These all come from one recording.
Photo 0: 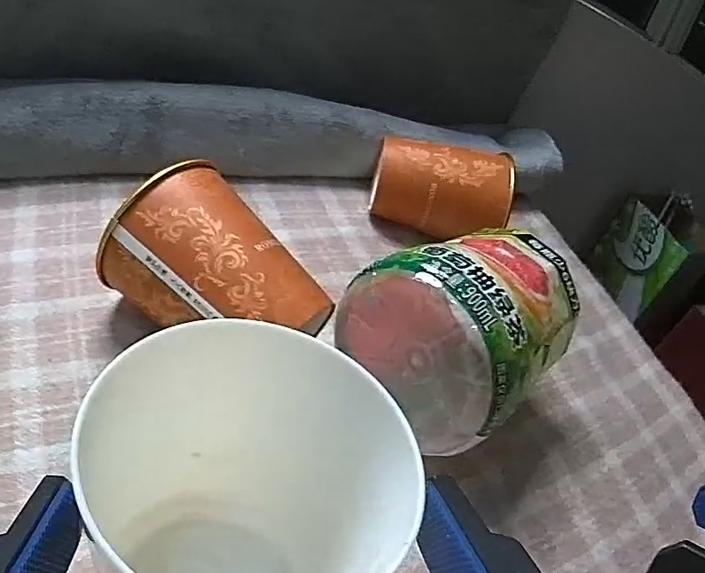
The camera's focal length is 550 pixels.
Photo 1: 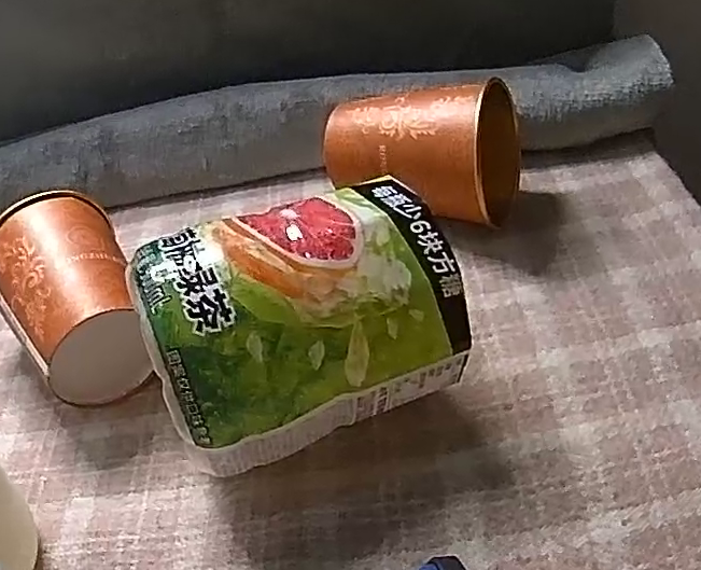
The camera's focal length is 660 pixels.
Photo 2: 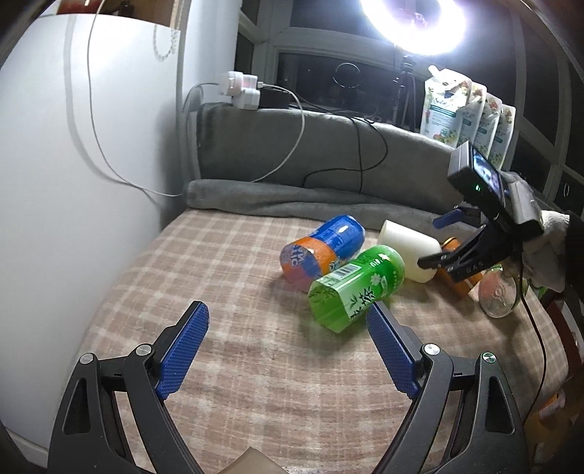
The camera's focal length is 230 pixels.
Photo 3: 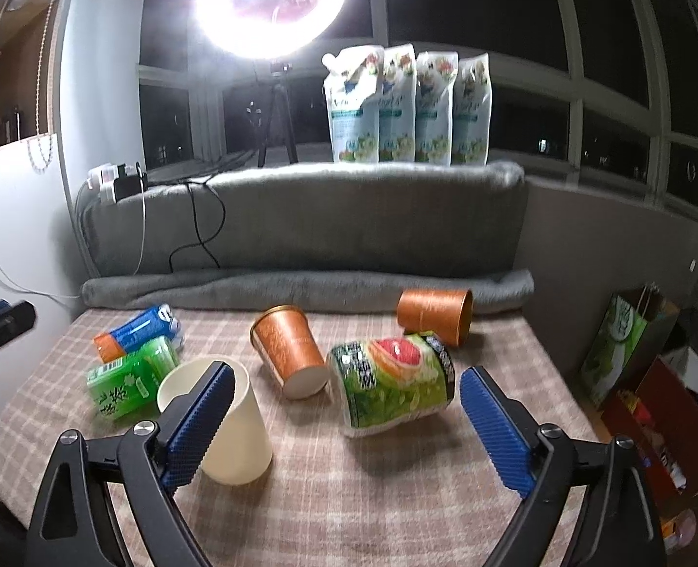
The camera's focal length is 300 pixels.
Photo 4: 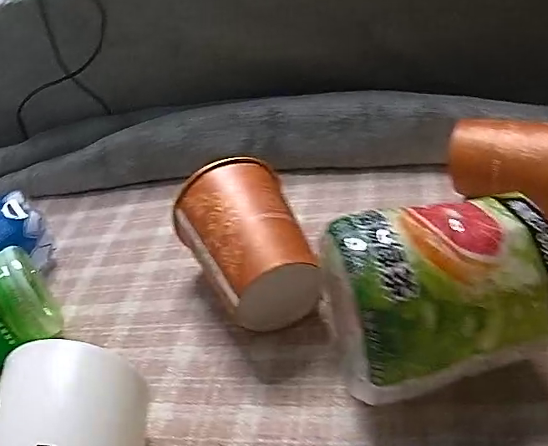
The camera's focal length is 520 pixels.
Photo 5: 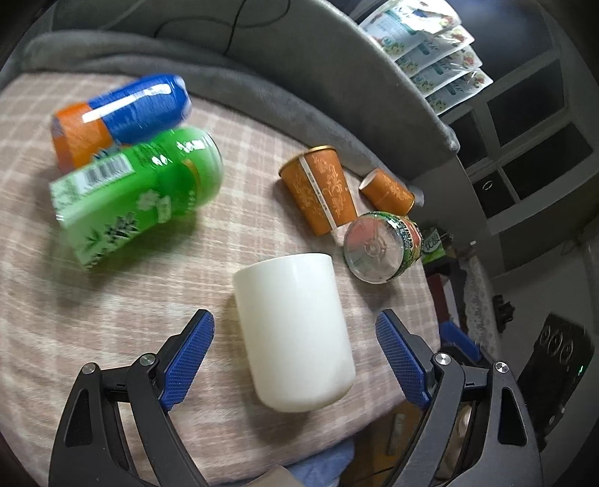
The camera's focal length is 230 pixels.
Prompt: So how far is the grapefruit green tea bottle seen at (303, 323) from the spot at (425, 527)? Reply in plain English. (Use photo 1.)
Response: The estimated distance from the spot at (425, 527) to the grapefruit green tea bottle seen at (303, 323) is 0.076 meters.

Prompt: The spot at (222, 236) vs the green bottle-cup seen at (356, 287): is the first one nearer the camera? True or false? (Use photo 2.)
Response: false

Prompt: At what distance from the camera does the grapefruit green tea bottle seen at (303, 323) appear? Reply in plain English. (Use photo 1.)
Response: The grapefruit green tea bottle seen at (303, 323) sits 0.187 meters from the camera.

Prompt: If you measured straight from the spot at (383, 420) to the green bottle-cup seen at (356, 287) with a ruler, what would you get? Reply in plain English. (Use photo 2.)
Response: Between the spot at (383, 420) and the green bottle-cup seen at (356, 287), the distance is 0.136 meters.

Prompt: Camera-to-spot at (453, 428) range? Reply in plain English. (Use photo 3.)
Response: The distance between the lens and the spot at (453, 428) is 0.242 meters.

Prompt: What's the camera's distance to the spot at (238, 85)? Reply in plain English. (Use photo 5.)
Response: Along the camera's viewing axis, the spot at (238, 85) is 0.230 meters out.

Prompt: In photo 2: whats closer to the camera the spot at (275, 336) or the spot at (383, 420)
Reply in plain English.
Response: Between the spot at (275, 336) and the spot at (383, 420), the one closer to the camera is the spot at (383, 420).

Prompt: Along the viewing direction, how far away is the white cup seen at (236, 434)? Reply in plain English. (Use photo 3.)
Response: The white cup seen at (236, 434) has a depth from the camera of 0.171 meters.

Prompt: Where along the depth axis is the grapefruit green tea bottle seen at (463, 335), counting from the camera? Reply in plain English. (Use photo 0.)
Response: Seen from the camera, the grapefruit green tea bottle seen at (463, 335) lies at a depth of 0.186 meters.

